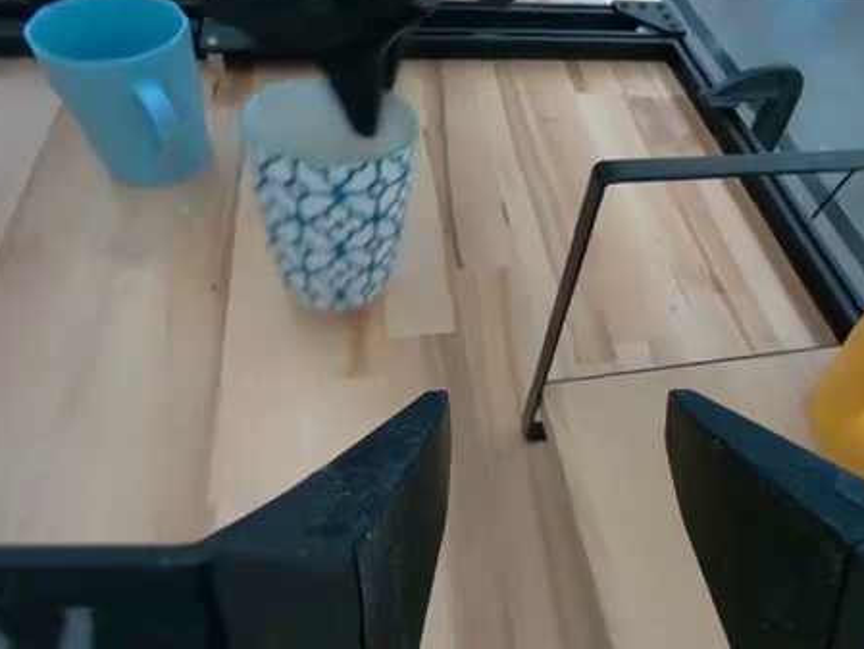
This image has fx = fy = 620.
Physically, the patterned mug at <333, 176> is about twelve centimetres in length.
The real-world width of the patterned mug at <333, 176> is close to seven centimetres.
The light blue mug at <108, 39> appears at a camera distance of forty-one centimetres.
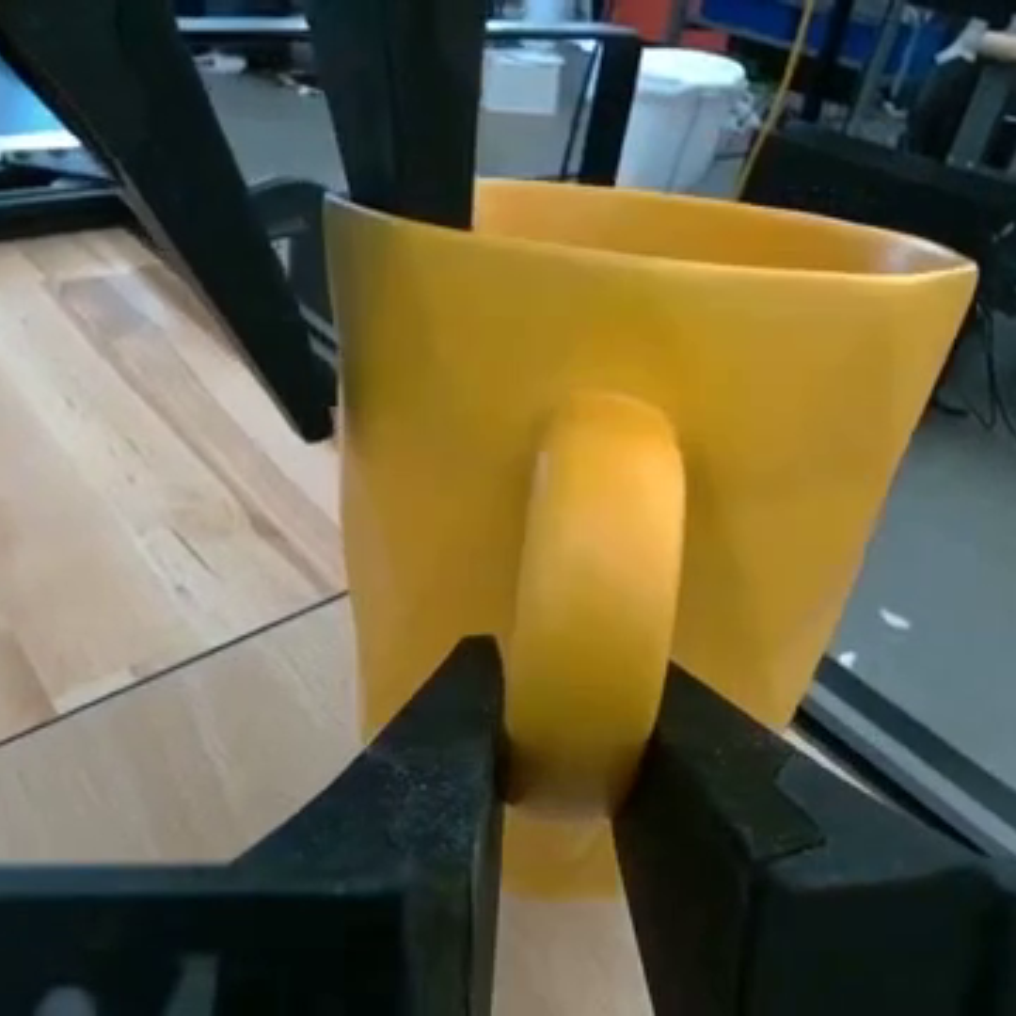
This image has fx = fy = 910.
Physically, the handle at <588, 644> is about four centimetres in length.
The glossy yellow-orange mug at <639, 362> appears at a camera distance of nine centimetres.
